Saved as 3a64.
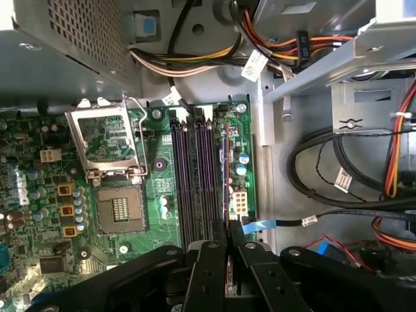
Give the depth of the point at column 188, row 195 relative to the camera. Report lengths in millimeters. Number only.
221
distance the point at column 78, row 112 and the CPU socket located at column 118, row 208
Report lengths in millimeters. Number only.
87
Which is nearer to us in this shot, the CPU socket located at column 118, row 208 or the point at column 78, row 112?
point at column 78, row 112
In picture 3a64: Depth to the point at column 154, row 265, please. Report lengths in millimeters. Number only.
99
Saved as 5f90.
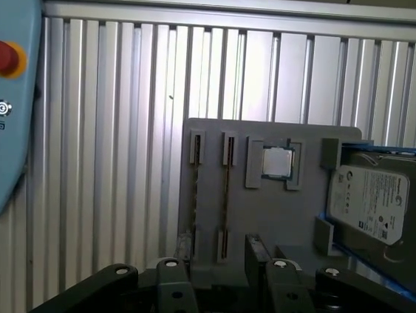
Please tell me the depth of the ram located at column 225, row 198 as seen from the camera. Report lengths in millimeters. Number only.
338
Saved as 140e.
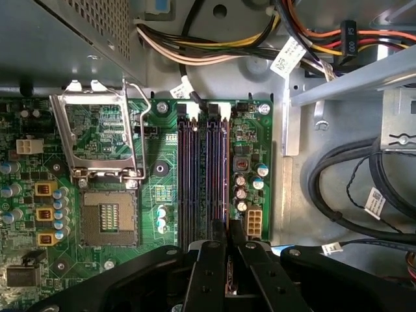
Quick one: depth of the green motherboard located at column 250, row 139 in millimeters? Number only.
185
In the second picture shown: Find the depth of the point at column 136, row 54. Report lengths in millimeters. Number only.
332
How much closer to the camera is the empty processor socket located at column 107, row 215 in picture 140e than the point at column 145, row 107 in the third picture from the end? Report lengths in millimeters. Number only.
30
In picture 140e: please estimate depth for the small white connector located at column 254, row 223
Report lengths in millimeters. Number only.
179
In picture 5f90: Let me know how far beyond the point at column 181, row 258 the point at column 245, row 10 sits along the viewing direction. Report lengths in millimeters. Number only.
205
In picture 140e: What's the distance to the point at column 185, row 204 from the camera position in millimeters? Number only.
183
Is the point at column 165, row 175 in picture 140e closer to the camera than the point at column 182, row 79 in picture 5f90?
Yep
